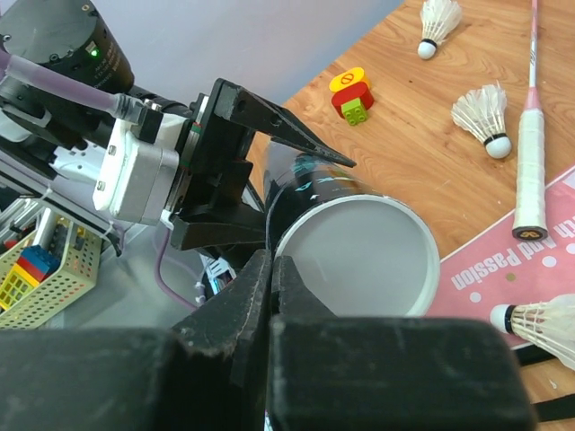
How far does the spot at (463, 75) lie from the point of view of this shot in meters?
0.561
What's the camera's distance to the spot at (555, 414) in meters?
0.315
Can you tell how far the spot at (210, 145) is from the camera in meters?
0.251
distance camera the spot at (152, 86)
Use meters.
0.686
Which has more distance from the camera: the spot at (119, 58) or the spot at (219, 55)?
spot at (219, 55)
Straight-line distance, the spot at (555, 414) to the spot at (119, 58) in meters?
0.429
